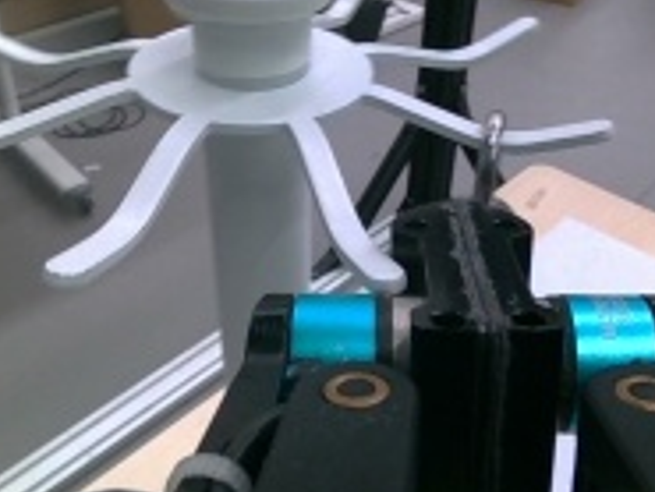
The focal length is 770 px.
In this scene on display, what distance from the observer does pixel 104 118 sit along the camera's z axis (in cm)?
217.9

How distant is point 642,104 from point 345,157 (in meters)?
1.020

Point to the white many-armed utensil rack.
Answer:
(249,19)

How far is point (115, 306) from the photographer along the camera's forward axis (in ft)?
5.283

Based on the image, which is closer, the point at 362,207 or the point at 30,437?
the point at 30,437

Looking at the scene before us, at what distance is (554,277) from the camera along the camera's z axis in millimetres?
720

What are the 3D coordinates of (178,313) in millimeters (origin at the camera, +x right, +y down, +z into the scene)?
(-302, 137, 1604)

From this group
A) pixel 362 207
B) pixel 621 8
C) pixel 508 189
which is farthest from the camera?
pixel 621 8

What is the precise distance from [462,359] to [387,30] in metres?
2.765

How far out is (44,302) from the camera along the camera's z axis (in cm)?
161.7

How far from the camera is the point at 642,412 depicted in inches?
2.69

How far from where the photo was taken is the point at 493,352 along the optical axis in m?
0.082

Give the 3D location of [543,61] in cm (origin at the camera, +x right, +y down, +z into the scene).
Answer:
(75.3, -64.2, 261.8)

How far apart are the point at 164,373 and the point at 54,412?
199 millimetres

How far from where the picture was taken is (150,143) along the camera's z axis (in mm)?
2092

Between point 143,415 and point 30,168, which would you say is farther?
point 30,168

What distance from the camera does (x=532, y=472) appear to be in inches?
3.31

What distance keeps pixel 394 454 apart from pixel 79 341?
155.8cm
